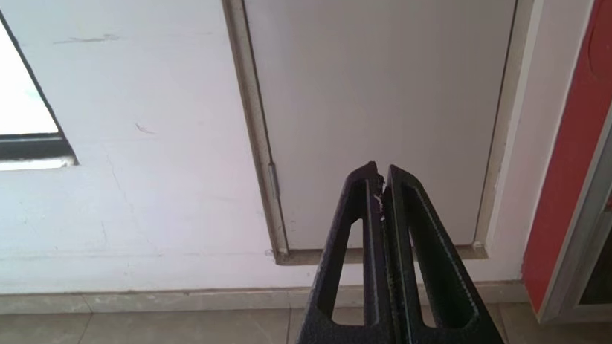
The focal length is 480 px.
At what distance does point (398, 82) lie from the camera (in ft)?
3.24

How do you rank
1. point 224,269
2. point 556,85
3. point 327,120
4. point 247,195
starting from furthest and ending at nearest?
1. point 224,269
2. point 247,195
3. point 327,120
4. point 556,85

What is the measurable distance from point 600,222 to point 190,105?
84.9 cm

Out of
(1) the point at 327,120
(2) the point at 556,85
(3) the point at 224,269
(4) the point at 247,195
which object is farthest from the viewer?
(3) the point at 224,269

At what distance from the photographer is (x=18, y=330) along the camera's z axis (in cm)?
146.2

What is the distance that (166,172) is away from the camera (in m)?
1.14

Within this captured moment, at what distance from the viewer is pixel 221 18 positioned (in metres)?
0.91

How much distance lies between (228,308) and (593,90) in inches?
42.76

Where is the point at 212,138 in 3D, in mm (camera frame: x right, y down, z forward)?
(-198, -72, 1070)

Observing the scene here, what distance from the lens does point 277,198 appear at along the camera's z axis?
47.40 inches

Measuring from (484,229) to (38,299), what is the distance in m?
1.30

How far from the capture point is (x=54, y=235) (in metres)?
1.30

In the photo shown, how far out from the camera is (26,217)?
1268 millimetres

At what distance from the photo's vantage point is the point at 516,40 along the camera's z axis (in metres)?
0.92

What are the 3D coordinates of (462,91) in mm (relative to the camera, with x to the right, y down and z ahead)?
(327, -168, 988)

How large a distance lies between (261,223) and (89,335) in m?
0.65

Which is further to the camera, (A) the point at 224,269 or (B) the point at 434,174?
(A) the point at 224,269

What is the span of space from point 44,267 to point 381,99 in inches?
41.48

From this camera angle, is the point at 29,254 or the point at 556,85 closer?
the point at 556,85

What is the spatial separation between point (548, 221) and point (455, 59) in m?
0.42

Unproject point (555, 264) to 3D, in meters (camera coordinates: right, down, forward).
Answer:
(0.542, 0.199, 0.999)

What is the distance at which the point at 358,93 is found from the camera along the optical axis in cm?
101.1
